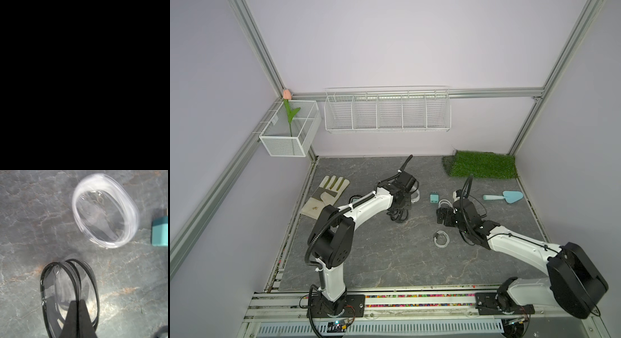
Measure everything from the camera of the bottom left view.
range to the spot at (x=164, y=265) = 19.7 cm.
depth of the spot at (x=19, y=283) = 15.4 cm.
the spot at (x=24, y=304) camera distance = 15.7 cm.
estimated depth of the spot at (x=71, y=223) = 16.4 cm.
lens-to-spot at (x=141, y=220) distance = 18.5 cm.
